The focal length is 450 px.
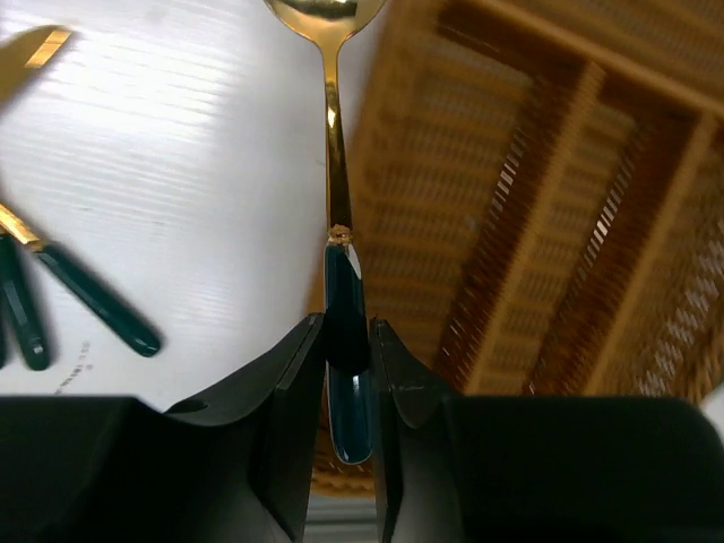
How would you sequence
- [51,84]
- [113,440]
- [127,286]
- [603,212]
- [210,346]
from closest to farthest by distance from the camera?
1. [113,440]
2. [51,84]
3. [127,286]
4. [210,346]
5. [603,212]

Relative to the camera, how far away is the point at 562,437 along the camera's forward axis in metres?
0.032

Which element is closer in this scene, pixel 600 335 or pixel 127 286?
pixel 127 286

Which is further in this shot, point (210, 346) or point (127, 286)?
point (210, 346)

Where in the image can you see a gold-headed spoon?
(332, 170)

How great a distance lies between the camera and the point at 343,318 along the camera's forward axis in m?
0.136

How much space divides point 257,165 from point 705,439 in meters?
0.242

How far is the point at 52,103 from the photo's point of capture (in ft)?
0.703

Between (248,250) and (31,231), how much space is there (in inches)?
4.38

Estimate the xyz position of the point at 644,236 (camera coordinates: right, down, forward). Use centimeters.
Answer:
(17.1, -2.3, 26.7)

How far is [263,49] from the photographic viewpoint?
0.228 metres

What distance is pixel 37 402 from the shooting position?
0.111 ft

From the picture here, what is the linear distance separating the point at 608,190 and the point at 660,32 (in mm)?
98

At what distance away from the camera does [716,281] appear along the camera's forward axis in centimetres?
31.0

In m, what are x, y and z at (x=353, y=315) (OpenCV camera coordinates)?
(-0.003, 0.012, 0.136)

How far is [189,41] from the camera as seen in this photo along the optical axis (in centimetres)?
21.9

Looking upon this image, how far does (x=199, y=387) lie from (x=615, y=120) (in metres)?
0.318

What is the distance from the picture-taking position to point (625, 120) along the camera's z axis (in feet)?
0.933
